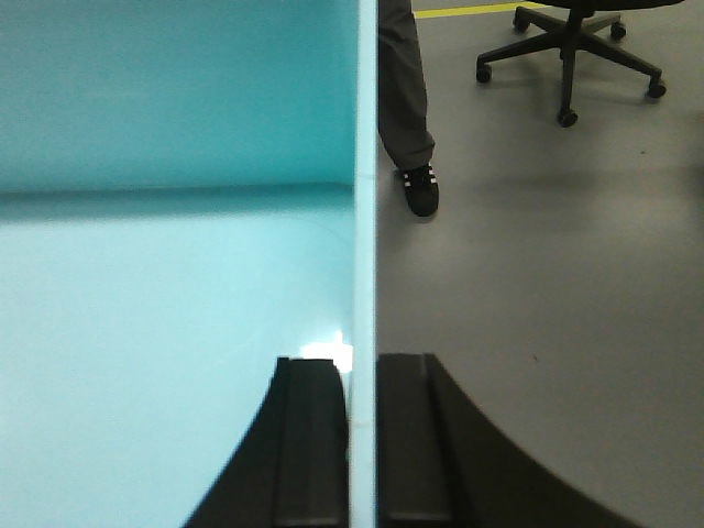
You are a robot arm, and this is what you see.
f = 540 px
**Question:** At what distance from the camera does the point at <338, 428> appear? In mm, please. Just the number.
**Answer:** 92

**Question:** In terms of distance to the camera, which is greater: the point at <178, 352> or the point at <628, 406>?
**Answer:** point at <628, 406>

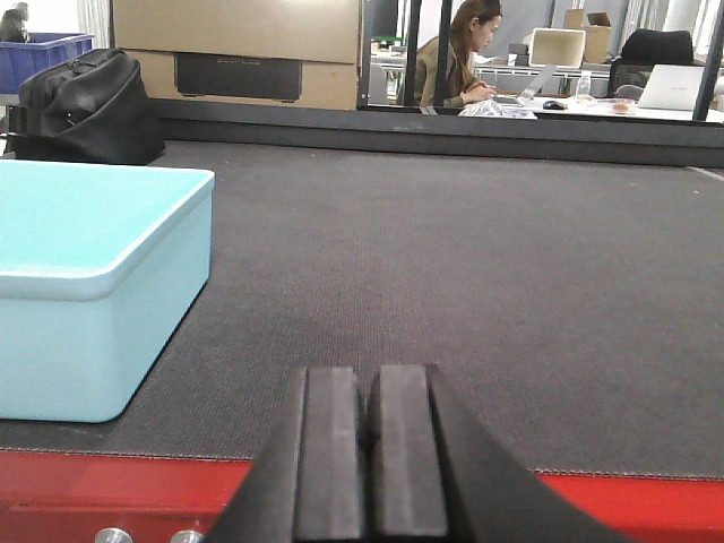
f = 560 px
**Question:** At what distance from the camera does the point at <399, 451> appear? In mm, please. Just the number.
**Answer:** 87

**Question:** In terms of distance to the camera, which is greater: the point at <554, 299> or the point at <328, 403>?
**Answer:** point at <554, 299>

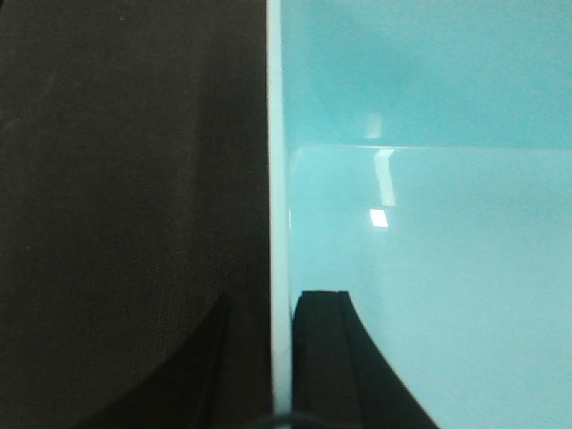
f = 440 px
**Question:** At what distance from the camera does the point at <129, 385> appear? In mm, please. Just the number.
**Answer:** 215

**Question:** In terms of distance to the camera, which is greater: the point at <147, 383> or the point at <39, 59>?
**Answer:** point at <39, 59>

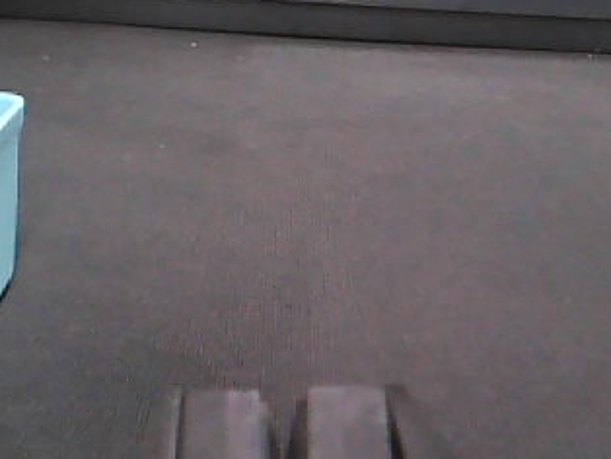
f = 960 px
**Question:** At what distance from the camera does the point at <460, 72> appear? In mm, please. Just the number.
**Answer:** 1041

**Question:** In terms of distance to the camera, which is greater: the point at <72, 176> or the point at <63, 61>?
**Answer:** point at <63, 61>

